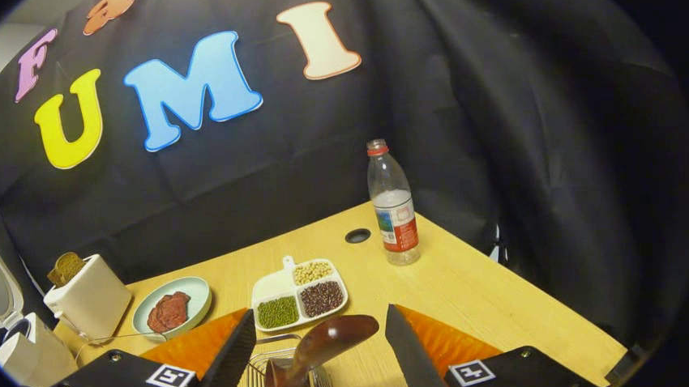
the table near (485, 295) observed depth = 28.4 cm
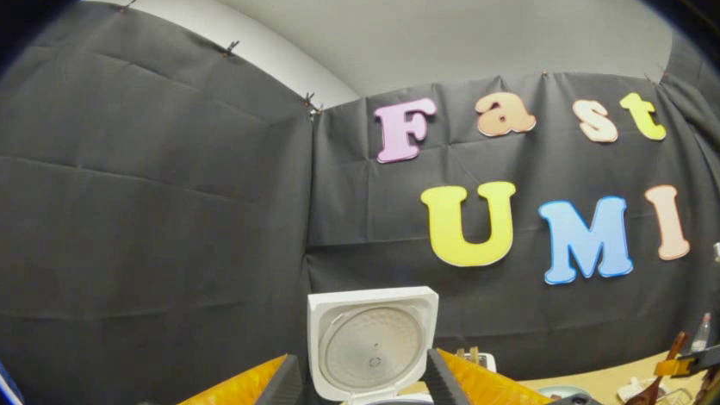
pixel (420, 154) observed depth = 114.5 cm
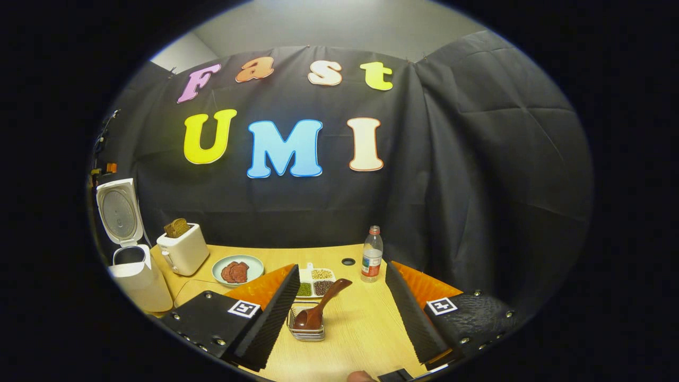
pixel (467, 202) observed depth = 58.1 cm
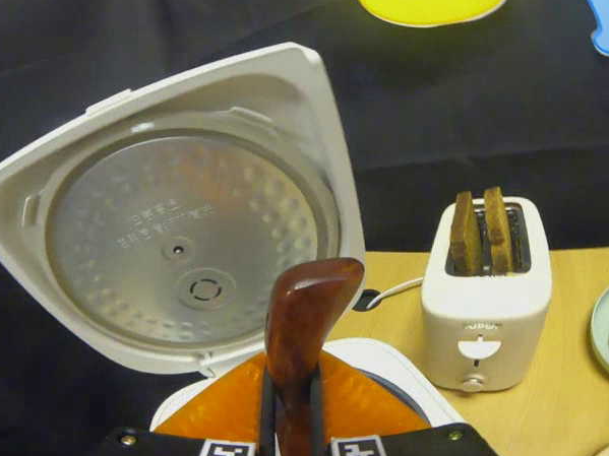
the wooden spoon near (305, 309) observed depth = 9.9 cm
